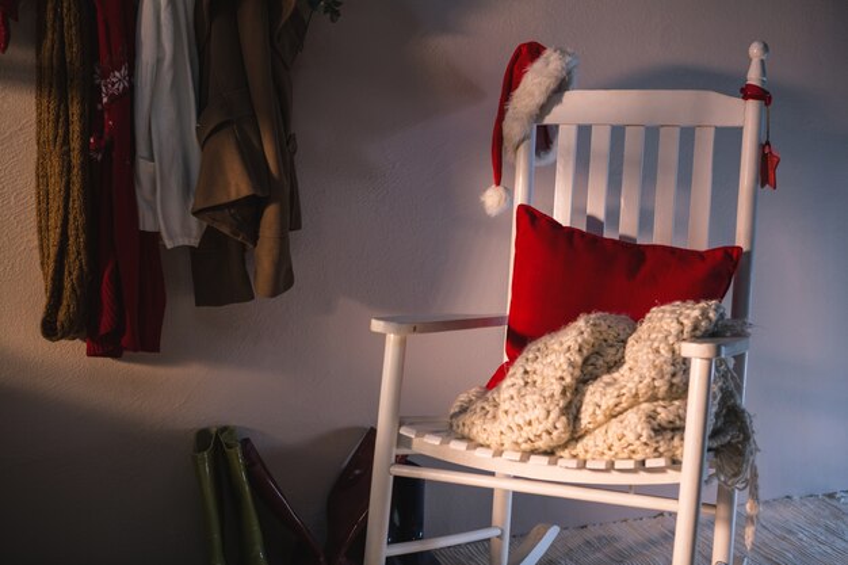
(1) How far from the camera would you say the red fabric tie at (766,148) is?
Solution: 2.73m.
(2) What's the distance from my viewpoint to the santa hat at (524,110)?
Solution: 2.80m.
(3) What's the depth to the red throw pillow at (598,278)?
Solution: 2.63m.
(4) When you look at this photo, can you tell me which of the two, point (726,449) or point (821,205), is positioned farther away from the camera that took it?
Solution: Point (821,205).
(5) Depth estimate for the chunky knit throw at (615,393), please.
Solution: 2.35m.
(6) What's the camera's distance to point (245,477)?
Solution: 2.86m.
